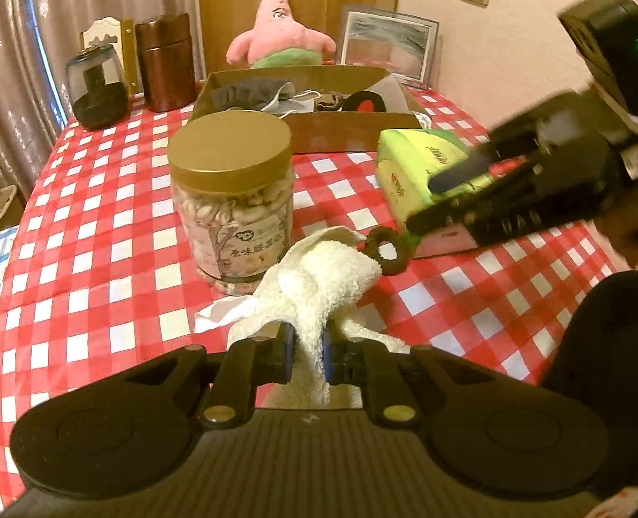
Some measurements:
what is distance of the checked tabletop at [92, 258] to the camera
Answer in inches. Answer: Its depth is about 11.1 in.
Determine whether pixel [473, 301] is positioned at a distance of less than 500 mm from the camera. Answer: yes
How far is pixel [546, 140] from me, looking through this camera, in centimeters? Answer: Approximately 13.0 cm.
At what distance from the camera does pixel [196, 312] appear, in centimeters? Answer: Roughly 26.0 cm from the viewpoint.
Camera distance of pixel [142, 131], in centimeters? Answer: It's roughly 45.1 cm from the lens.
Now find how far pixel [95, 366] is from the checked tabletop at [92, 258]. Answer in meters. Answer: About 0.134 m.
